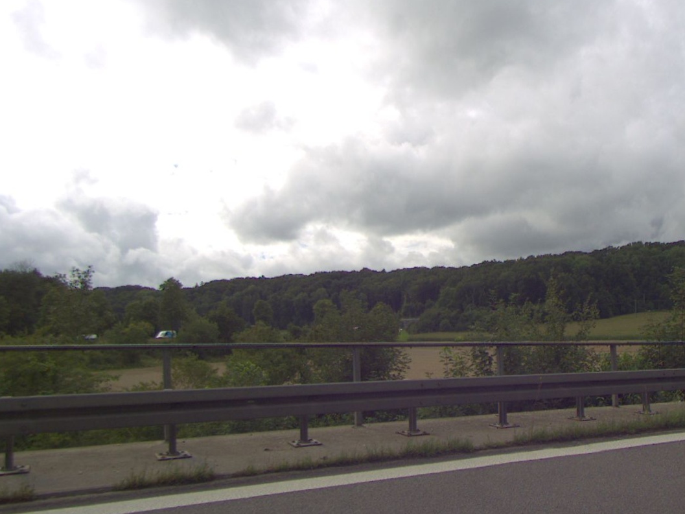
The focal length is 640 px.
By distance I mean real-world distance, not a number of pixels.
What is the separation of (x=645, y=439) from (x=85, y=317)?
102ft

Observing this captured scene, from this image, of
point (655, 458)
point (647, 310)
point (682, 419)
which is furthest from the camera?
point (647, 310)

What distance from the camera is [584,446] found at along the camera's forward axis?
6472 millimetres

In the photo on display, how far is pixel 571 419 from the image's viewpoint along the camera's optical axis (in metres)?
7.68

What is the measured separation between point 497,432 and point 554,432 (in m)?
0.66

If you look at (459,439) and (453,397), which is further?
(453,397)

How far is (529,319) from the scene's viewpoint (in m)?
16.4

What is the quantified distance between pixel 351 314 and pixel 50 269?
20.2 meters

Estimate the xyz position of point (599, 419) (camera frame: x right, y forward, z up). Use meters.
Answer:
(3.16, 7.41, -1.91)

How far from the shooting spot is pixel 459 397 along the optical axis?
287 inches

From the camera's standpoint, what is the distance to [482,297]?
49.0 ft

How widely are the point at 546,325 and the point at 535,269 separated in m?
1.44

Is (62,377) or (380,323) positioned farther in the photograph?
(62,377)

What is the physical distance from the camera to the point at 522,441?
6768mm

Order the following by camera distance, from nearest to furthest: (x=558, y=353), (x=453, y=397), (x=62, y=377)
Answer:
(x=453, y=397) < (x=558, y=353) < (x=62, y=377)

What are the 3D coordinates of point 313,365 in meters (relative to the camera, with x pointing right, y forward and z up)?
(-0.94, 22.13, -3.62)

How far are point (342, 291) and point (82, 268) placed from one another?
19107mm

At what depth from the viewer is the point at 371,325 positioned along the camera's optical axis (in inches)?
736

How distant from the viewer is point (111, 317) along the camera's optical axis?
110 ft

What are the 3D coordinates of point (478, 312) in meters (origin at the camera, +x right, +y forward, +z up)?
(3.29, 15.01, -1.29)

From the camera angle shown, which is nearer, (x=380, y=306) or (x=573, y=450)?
(x=573, y=450)

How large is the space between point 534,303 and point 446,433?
10.5m

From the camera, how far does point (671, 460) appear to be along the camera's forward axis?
581cm
